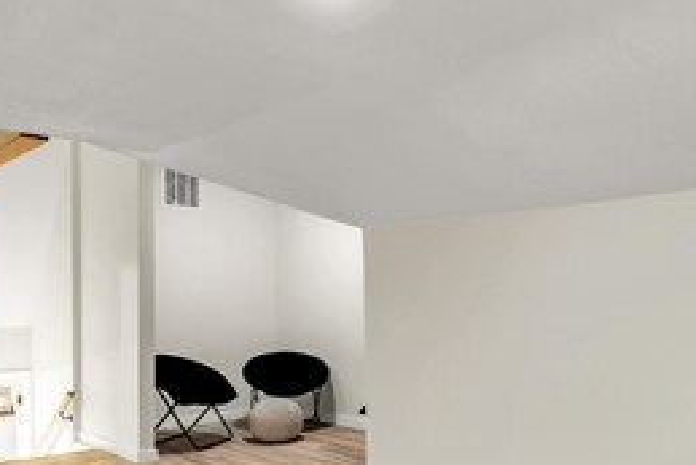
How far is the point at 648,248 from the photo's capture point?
2.91 metres

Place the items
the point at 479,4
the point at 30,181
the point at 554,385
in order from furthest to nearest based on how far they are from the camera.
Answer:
the point at 30,181 > the point at 554,385 > the point at 479,4

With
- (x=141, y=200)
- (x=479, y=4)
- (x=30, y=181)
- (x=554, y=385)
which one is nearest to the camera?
(x=479, y=4)

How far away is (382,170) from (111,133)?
1079 mm

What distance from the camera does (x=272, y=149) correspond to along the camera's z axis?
318cm

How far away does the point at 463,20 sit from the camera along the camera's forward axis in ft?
6.67

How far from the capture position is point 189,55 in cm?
238

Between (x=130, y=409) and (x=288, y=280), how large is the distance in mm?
2327

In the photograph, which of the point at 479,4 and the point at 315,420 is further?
the point at 315,420

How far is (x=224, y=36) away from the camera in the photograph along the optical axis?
224 centimetres

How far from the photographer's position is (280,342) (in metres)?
7.55

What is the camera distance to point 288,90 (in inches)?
102

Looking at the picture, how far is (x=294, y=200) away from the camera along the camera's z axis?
3935 millimetres

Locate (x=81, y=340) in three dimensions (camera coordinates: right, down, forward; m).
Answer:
(-2.05, 0.85, 6.26)

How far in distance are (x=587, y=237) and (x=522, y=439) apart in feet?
3.04

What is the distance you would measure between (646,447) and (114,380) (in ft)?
13.3

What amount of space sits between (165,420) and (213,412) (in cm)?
47

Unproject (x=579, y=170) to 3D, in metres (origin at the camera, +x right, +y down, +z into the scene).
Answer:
(0.85, -0.22, 2.86)

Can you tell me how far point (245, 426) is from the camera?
6.81 metres

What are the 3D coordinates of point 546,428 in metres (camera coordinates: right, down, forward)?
(0.84, 0.83, 3.25)

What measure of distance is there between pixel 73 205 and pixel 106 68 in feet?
13.5

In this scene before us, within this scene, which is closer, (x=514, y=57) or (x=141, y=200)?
(x=514, y=57)
